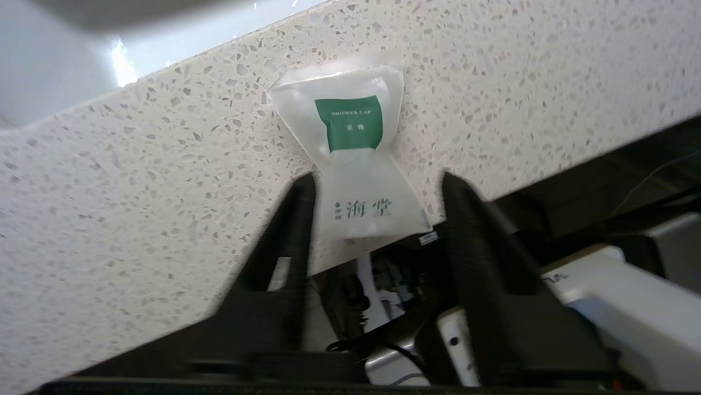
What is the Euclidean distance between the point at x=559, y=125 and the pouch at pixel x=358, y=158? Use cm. That's roughly 12.0 centimeters.
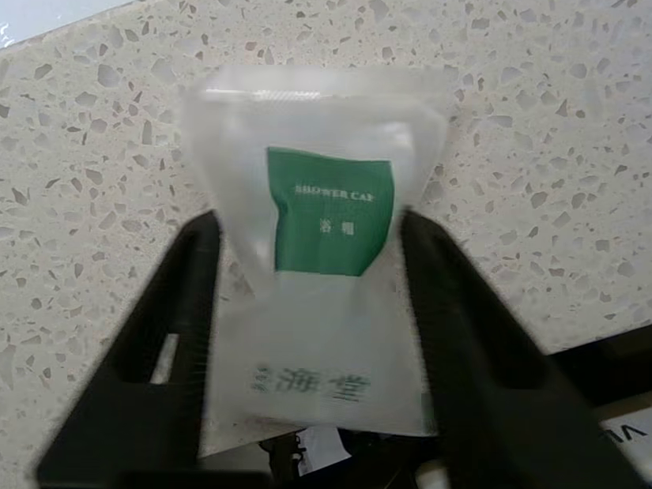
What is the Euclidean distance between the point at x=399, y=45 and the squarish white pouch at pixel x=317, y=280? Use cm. That's roughly 6.7 centimeters.
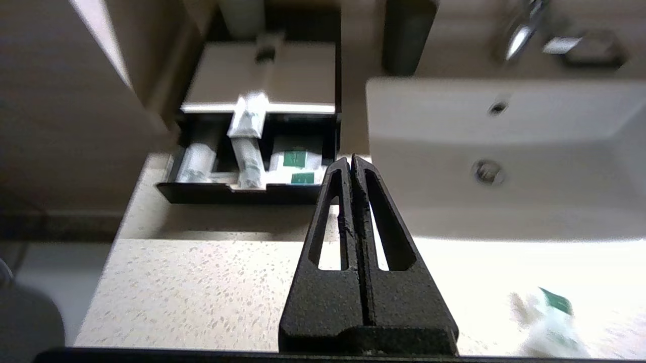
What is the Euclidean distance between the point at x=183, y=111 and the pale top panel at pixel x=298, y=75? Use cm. That's roughly 15.7 centimeters.
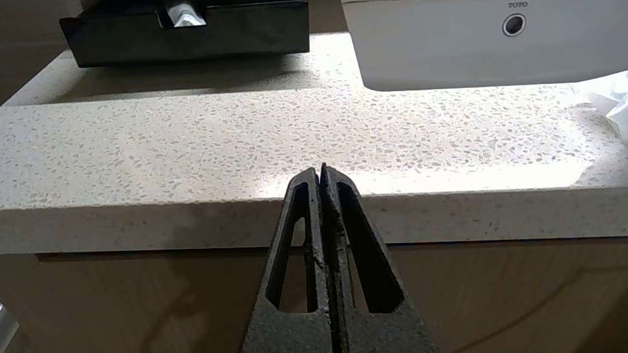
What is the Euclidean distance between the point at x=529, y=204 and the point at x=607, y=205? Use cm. That's roughly 4.4 centimeters.
